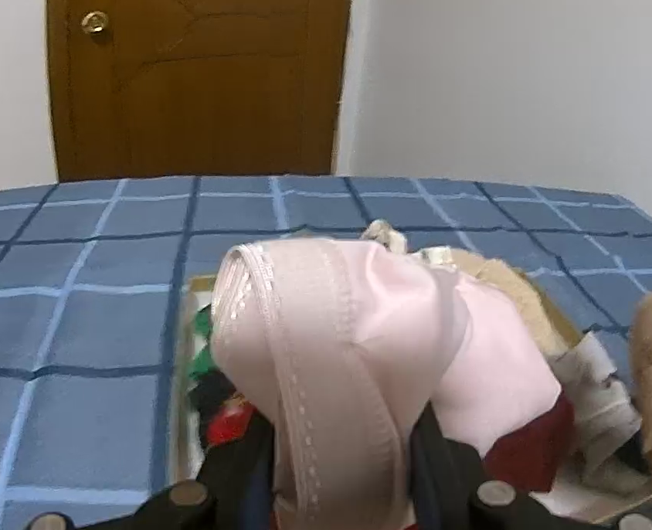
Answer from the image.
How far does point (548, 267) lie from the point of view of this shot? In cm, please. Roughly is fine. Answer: Estimated at 50 cm.
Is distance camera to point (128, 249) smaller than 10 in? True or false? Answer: False
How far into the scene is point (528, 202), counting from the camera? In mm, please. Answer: Estimated at 675 mm.
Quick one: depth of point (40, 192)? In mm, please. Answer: 567 mm.
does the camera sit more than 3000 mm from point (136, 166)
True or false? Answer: False
